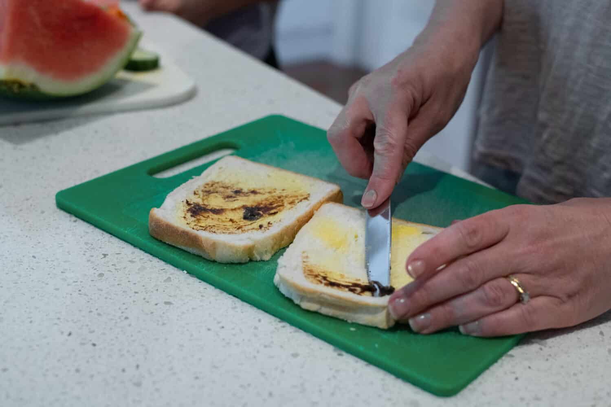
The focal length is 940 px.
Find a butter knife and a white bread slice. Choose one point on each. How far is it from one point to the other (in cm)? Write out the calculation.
Butter knife: pixel (378, 249), depth ≈ 55.9 cm
White bread slice: pixel (238, 210), depth ≈ 60.8 cm
Difference across the image ≈ 8.9 cm
Depth difference = 60.8 - 55.9 = 4.9 cm
Straight-line distance = √(difference across the image² + depth difference²) = √(8.9² + 4.9²) = 10.2 cm
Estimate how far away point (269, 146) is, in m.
0.724
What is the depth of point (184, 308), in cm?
53.5
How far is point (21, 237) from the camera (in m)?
0.593
